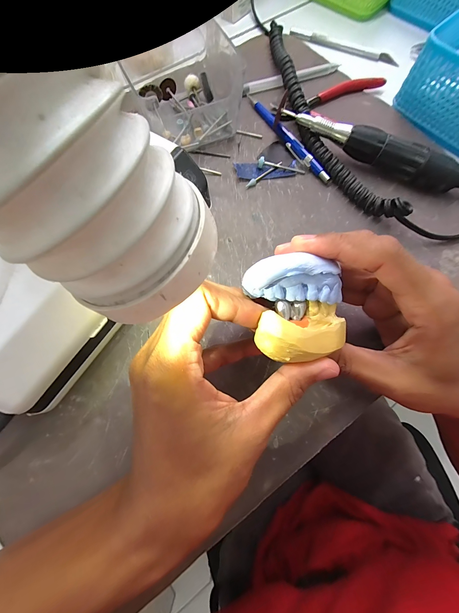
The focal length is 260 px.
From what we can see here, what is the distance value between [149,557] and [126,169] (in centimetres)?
16.0

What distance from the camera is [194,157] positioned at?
261mm

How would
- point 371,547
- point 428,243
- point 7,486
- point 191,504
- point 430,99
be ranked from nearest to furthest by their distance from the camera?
point 191,504 < point 7,486 < point 428,243 < point 430,99 < point 371,547

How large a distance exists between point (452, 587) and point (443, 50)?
18.13 inches

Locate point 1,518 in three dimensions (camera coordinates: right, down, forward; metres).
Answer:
(-0.145, 0.135, 0.165)

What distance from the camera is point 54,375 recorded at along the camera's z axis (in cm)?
15.2

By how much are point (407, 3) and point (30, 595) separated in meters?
0.632

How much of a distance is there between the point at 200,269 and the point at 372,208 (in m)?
0.212

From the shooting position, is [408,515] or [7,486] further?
[408,515]

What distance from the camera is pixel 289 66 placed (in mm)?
276

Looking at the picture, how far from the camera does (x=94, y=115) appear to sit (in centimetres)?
5.5

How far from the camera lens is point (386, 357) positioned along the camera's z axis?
154 mm

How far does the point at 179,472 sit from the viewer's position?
0.116 meters

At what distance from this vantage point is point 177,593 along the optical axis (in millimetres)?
737

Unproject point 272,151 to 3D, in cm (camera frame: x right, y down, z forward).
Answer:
(4.5, -16.0, 26.7)

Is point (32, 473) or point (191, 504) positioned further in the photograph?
point (32, 473)

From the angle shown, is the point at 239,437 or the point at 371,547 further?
the point at 371,547

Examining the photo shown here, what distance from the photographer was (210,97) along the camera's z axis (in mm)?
272

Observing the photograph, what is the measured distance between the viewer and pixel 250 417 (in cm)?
12.8

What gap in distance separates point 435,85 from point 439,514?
50.9cm

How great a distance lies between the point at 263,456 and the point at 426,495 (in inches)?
13.30

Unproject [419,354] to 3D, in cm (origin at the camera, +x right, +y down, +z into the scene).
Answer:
(10.6, 2.7, 14.4)

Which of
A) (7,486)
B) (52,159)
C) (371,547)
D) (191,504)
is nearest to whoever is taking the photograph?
(52,159)
